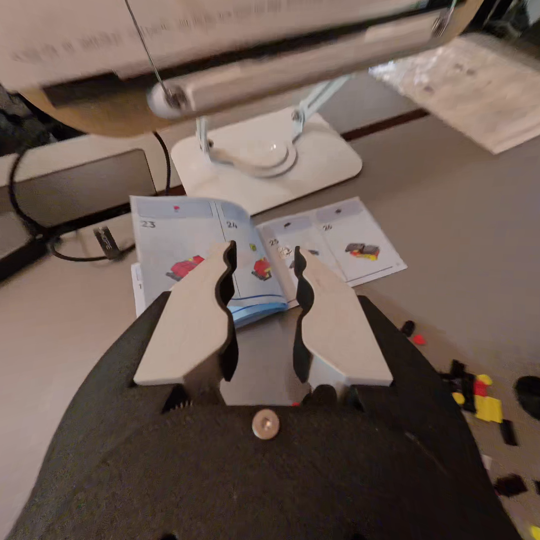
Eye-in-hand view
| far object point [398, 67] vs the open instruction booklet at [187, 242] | Point [398, 67] |
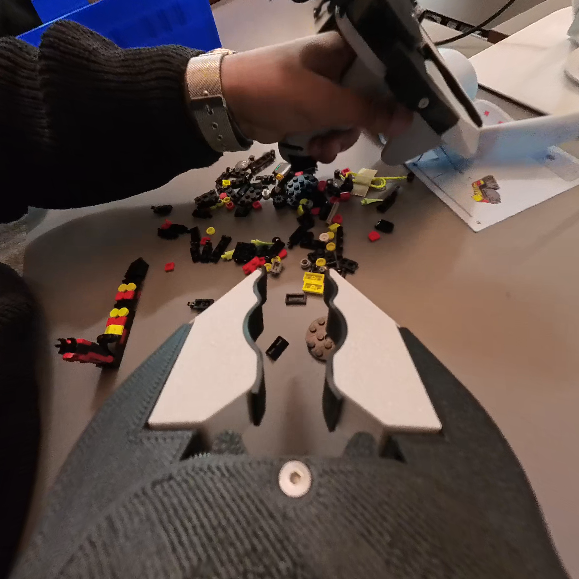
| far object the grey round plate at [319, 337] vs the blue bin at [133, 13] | The blue bin |
